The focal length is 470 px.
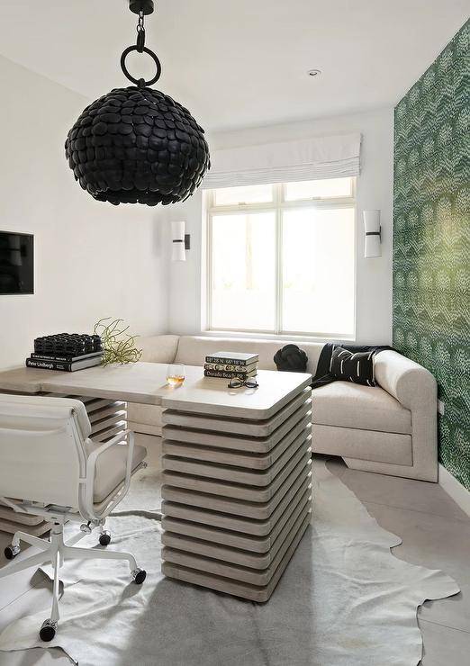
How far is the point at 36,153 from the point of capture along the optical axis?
3.36 meters

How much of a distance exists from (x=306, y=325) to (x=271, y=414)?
9.91 feet

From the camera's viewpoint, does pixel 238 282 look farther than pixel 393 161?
Yes

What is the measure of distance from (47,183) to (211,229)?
79.1 inches

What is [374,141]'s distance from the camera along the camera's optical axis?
4.24 metres

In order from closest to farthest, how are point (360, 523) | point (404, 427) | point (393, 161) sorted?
point (360, 523) → point (404, 427) → point (393, 161)

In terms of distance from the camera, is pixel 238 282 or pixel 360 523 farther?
pixel 238 282

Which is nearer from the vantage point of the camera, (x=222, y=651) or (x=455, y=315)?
(x=222, y=651)

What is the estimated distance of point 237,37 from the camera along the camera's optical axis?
112 inches

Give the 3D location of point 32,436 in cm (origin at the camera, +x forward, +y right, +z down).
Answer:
(163, -70, 36)

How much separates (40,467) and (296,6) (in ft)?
8.57

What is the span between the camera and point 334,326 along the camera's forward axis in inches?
182

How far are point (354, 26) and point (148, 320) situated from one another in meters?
3.11

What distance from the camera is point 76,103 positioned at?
3.72m

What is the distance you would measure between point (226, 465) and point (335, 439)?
5.62ft

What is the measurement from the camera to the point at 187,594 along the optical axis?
1.92m

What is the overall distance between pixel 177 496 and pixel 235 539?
29cm

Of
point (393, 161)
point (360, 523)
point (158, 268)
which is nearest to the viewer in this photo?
point (360, 523)

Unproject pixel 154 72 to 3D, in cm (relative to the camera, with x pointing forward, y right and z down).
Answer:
(338, -58, -187)

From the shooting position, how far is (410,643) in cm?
166

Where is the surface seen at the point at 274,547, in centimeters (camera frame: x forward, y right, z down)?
(195, 16, 89)

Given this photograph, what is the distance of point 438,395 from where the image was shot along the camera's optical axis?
10.4 feet

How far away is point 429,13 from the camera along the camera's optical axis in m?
2.63
